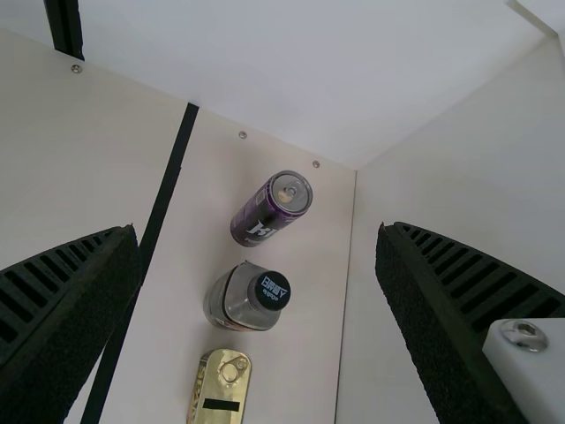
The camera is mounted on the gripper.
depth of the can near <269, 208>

Approximately 0.392 m.

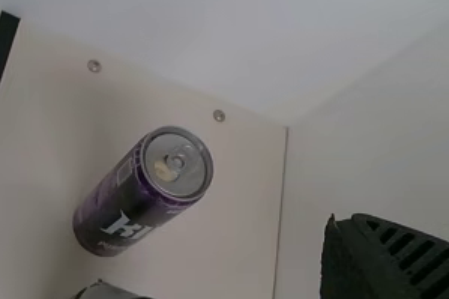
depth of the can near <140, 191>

Approximately 0.393 m.

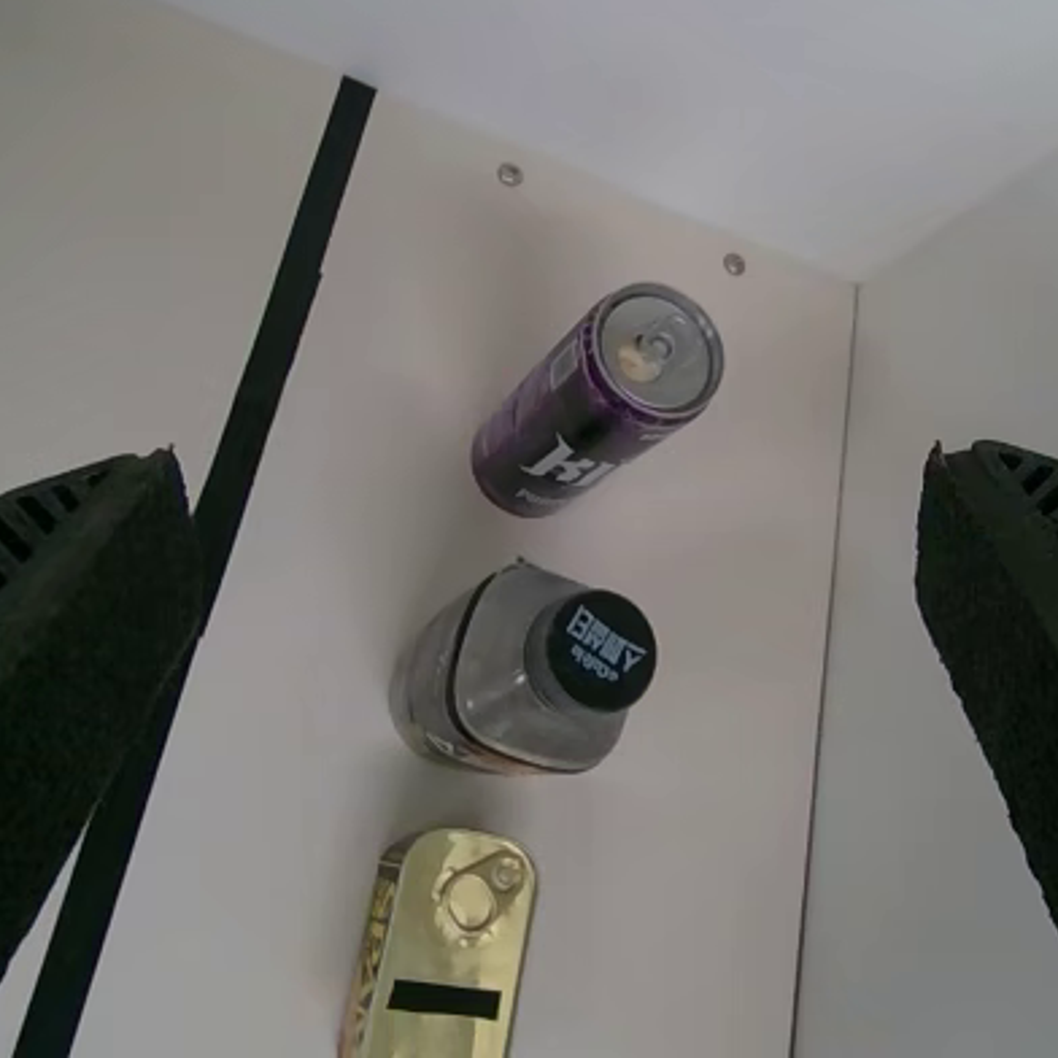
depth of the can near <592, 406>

Approximately 0.395 m.

